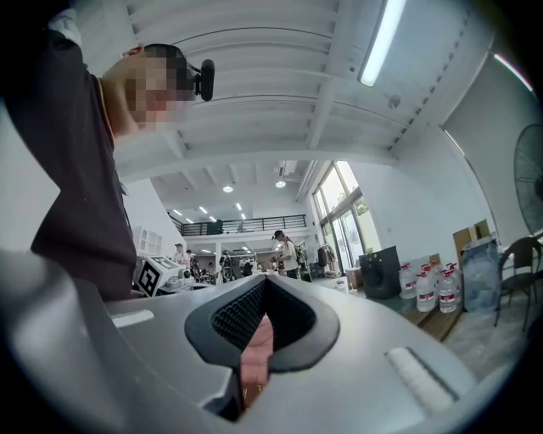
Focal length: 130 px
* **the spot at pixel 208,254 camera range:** 6.21 meters
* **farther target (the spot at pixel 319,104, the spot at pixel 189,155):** The spot at pixel 189,155
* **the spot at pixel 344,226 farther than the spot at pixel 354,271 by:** 1.60 meters
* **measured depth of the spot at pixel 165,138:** 1.20 meters
